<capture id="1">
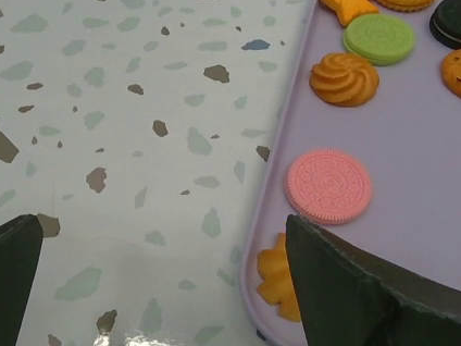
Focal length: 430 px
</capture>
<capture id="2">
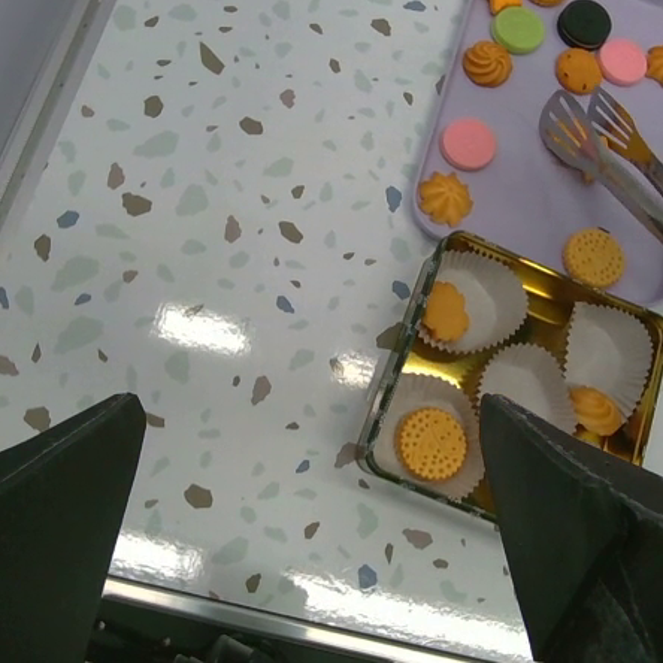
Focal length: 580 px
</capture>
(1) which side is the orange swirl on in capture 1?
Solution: right
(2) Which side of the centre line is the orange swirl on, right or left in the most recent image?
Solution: right
